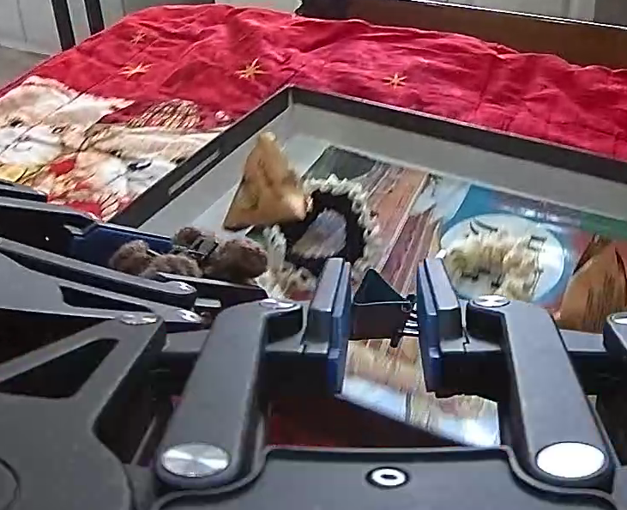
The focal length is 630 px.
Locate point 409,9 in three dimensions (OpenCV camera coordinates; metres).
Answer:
(0.110, -0.283, 0.695)

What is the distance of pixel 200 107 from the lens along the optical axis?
0.519 metres

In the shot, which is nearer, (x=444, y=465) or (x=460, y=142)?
(x=444, y=465)

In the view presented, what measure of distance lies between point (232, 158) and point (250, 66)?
171 mm

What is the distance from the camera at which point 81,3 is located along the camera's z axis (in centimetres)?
183.8

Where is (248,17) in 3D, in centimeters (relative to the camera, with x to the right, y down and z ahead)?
(-7.2, -24.5, 63.5)

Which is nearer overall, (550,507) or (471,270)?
(550,507)

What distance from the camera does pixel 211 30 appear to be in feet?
2.059

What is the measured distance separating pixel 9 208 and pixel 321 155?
0.260m

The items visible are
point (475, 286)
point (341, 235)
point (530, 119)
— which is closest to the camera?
point (475, 286)

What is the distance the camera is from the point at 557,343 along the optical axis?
8.3 cm

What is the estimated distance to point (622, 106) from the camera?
0.454 meters

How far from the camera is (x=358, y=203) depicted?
0.358 m

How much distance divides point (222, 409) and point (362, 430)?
195 mm

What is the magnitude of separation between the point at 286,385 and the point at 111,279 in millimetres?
92

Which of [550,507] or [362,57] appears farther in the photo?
[362,57]

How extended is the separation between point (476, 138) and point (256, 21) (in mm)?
327

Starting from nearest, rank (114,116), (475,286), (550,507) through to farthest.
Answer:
(550,507) < (475,286) < (114,116)

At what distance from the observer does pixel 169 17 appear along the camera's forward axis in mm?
675

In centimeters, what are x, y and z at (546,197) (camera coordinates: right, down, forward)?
(14.3, -3.2, 37.6)

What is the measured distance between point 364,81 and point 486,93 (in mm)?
102

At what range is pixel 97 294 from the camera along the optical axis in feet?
0.508

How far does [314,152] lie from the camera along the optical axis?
43.7cm
